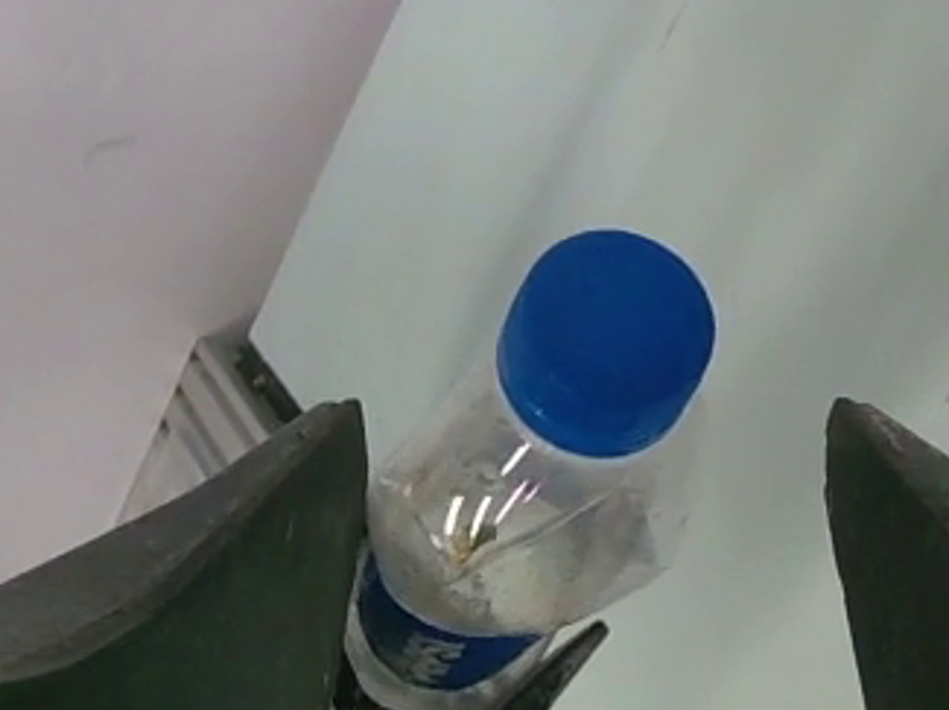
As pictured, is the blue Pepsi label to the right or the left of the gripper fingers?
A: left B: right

A: left

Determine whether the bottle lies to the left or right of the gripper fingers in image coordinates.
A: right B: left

B: left

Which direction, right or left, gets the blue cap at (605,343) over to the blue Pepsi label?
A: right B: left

B: left

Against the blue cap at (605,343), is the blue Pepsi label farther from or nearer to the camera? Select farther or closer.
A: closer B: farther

B: farther

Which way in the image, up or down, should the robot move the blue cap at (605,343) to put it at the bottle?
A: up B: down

B: down

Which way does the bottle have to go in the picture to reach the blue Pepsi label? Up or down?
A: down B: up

A: down

